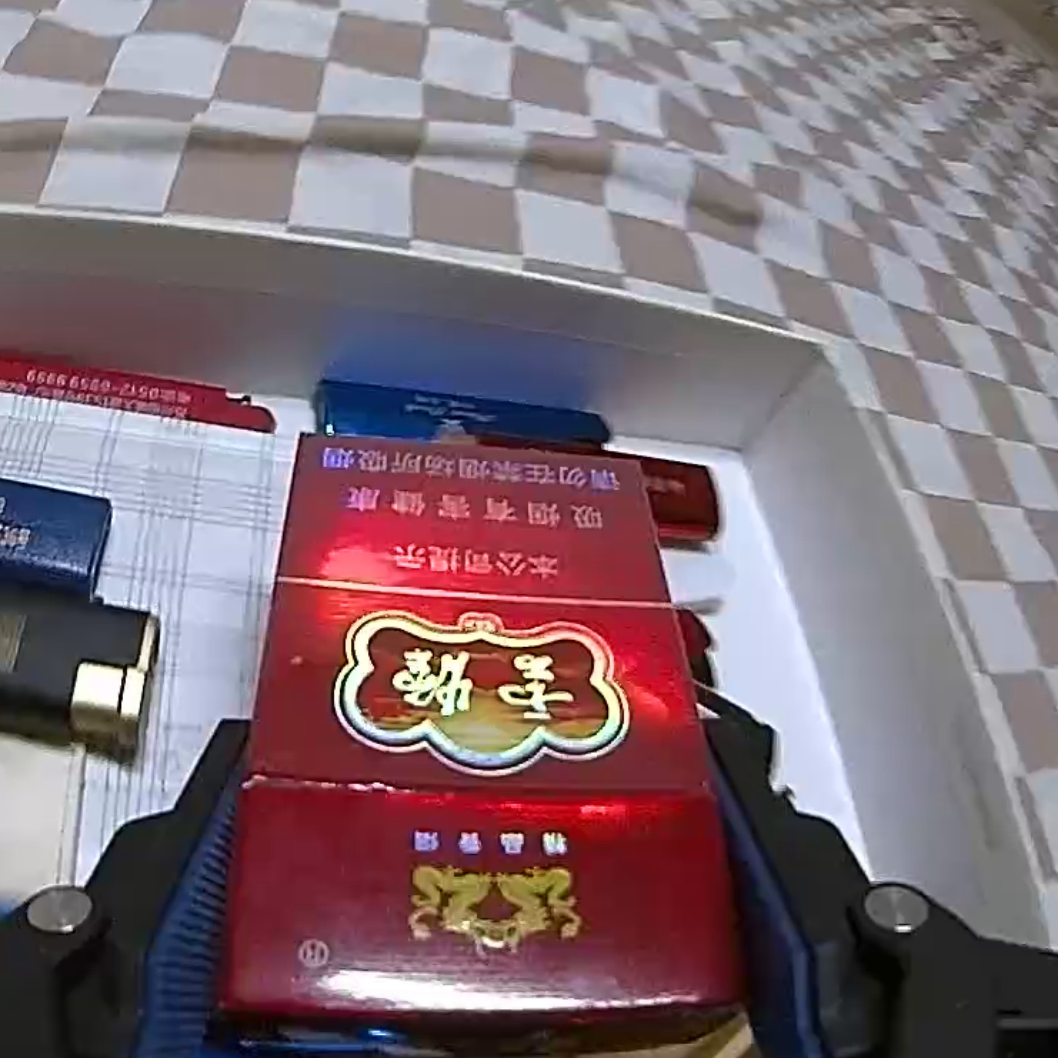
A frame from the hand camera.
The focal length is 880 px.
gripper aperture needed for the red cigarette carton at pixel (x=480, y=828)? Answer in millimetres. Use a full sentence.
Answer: The physical width of the red cigarette carton at pixel (x=480, y=828) comes out to 54 mm.
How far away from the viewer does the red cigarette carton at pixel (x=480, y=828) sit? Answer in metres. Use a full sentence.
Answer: From the viewpoint of this photo, the red cigarette carton at pixel (x=480, y=828) is 0.092 m away.
